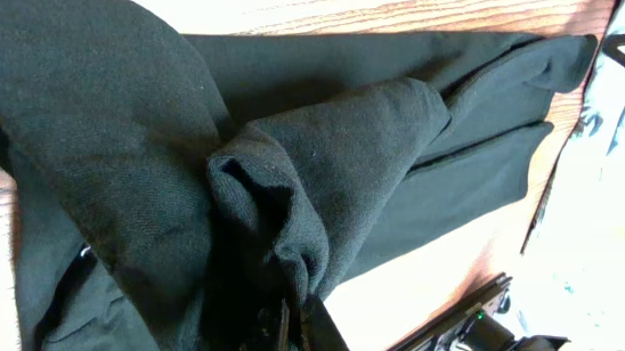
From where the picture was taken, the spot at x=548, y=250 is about 0.78 m away.
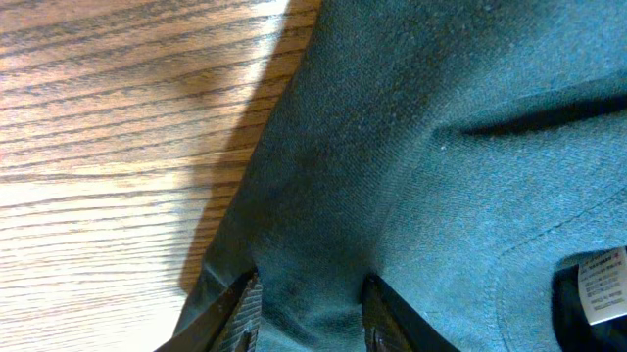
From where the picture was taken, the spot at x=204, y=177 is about 0.13 m away.
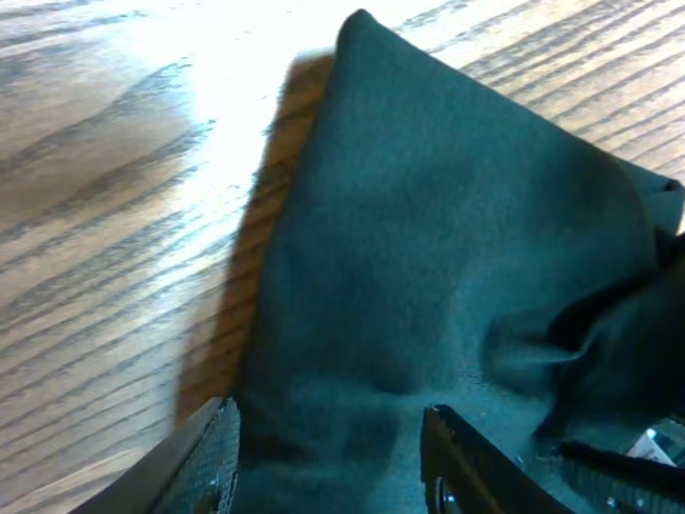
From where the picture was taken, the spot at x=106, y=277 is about 0.13 m away.
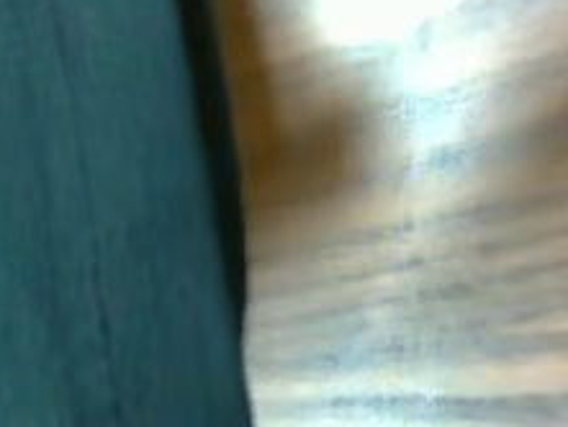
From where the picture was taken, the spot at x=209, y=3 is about 0.12 m away.
